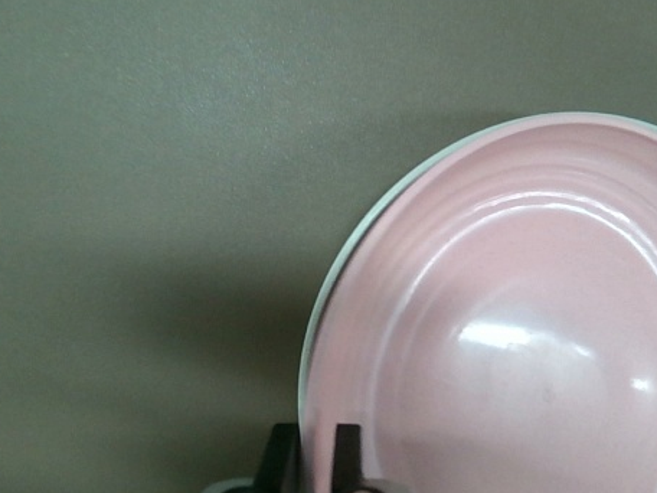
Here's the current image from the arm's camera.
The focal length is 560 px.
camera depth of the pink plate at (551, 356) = 20 centimetres
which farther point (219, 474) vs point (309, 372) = Point (219, 474)
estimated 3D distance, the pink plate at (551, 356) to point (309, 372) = 9 centimetres
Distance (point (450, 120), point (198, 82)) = 9 centimetres
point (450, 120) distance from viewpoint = 21 centimetres
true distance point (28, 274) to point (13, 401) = 5 centimetres
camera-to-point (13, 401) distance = 21 centimetres
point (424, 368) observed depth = 19 centimetres
